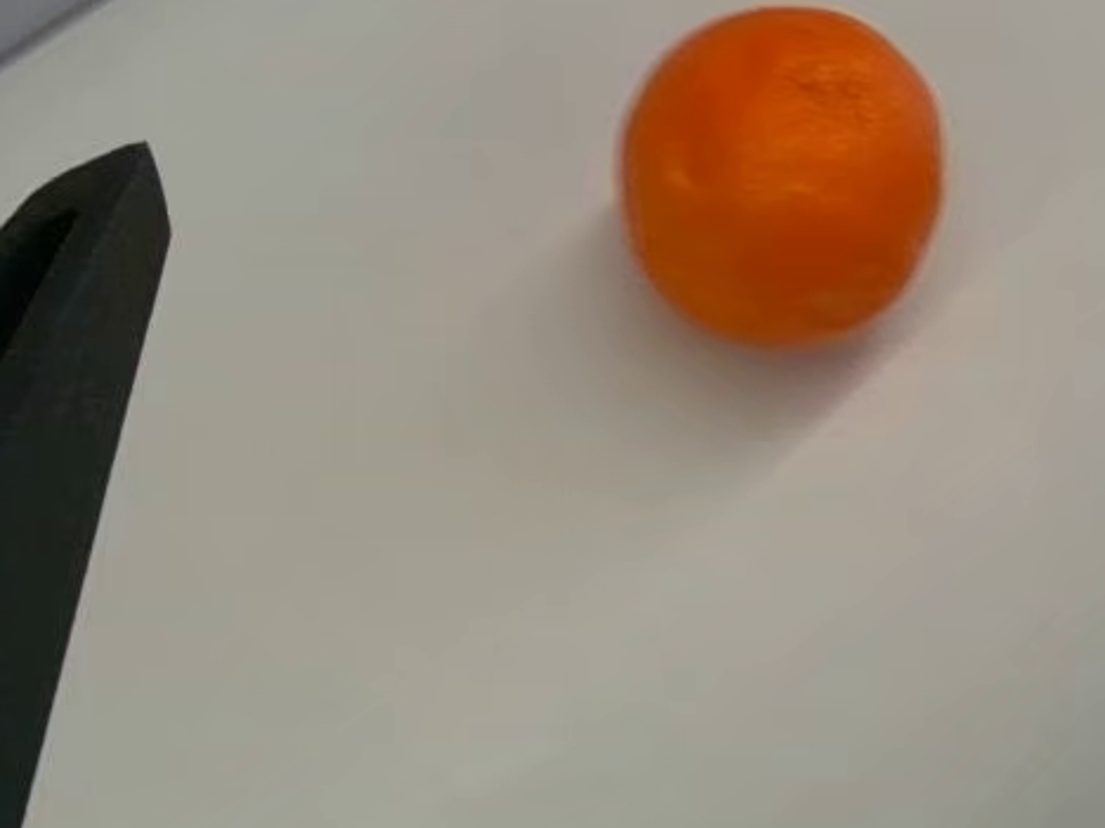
Q1. Ignore everything else; how wide is the orange? Round it. Tell me briefly.
A1. In reality, the orange is 7 cm wide.

Q2. camera to the orange distance pls
Round it. Tell me briefly.
A2. The orange has a depth from the camera of 32 cm.

